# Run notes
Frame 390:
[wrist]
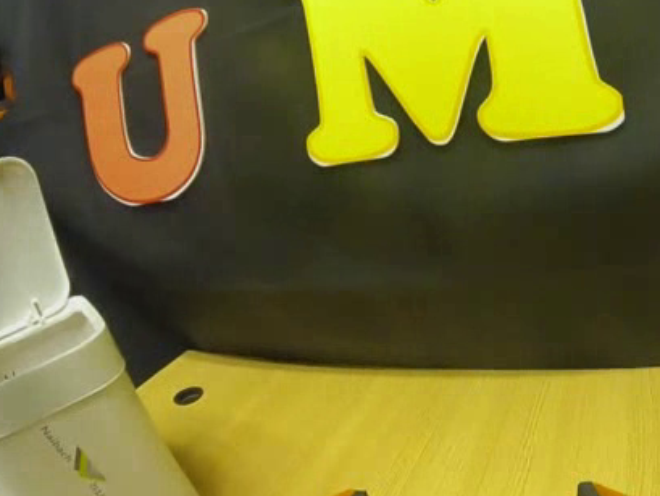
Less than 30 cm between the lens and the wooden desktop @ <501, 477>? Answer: no
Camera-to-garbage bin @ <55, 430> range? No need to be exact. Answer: 35 cm
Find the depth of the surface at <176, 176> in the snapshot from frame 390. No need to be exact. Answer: 71 cm
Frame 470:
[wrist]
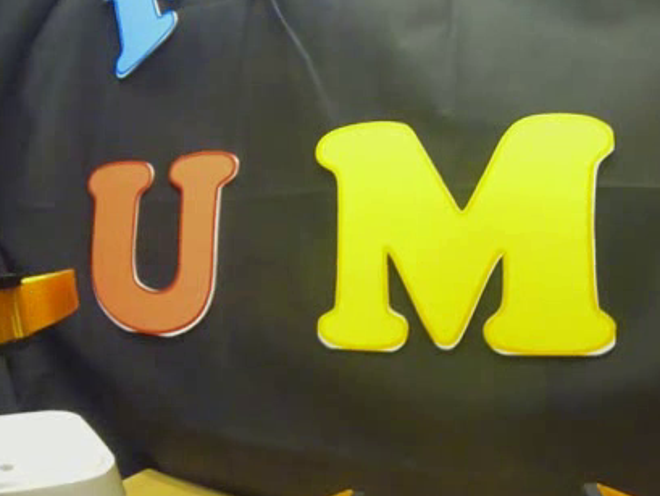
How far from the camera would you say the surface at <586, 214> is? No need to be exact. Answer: 48 cm
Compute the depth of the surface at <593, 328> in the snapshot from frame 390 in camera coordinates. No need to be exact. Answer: 55 cm
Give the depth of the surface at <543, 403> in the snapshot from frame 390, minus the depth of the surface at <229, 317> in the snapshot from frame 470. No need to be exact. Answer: -13 cm
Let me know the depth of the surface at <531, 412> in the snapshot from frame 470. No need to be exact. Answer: 51 cm
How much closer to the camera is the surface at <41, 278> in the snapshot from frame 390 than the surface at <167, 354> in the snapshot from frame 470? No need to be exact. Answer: 18 cm
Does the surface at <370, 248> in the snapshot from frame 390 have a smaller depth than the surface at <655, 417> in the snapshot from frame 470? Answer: no
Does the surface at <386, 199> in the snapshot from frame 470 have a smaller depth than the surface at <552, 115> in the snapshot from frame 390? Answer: no
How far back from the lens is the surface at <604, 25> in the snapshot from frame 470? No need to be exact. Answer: 50 cm
